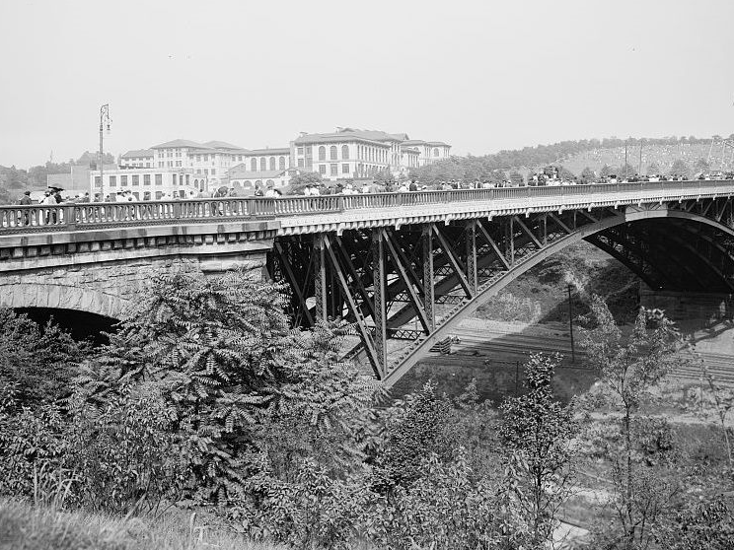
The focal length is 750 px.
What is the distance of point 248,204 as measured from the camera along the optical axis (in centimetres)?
1945

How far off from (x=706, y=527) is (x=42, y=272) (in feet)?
46.4

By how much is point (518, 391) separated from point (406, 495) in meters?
32.6

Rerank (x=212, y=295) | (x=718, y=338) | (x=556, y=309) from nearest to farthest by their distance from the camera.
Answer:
1. (x=212, y=295)
2. (x=718, y=338)
3. (x=556, y=309)

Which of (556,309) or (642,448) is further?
(556,309)

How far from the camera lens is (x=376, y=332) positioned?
2398 centimetres

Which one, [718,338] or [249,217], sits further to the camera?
[718,338]

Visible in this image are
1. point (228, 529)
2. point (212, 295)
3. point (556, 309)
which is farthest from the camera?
point (556, 309)

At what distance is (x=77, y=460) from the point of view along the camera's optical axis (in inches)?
484

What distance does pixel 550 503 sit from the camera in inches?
583

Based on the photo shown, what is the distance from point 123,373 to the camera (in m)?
14.3

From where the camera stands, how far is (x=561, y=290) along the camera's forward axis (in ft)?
226

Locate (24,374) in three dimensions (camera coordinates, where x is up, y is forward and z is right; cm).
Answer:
(-182, 1376, -628)

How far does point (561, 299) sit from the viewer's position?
67.6 meters

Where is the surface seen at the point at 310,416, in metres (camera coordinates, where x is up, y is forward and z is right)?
(-2.89, 15.21, -1.15)

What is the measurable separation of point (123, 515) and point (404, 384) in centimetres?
3826

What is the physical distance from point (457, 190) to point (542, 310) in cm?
4065

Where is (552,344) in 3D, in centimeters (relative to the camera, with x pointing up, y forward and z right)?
(-538, 5744, 1437)

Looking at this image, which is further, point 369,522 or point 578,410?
point 578,410

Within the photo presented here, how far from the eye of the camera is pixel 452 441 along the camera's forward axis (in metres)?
18.1

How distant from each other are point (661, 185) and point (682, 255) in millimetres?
13371

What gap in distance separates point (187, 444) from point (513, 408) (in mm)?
7152

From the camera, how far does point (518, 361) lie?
51.9m
